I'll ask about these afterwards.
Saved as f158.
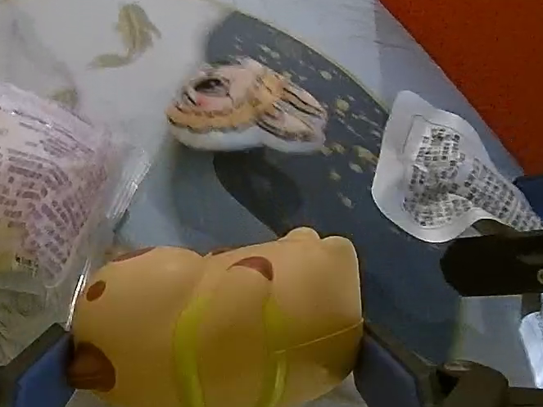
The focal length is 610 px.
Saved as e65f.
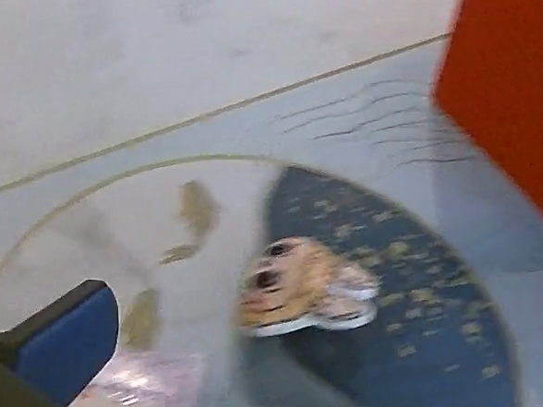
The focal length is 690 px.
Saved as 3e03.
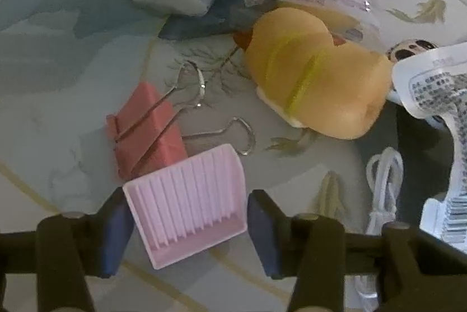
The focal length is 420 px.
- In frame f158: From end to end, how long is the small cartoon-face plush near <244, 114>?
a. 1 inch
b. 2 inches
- b. 2 inches
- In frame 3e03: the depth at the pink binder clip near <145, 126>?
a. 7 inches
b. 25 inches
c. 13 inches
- a. 7 inches
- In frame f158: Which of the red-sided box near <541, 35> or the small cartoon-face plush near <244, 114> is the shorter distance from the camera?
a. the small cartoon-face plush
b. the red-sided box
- a. the small cartoon-face plush
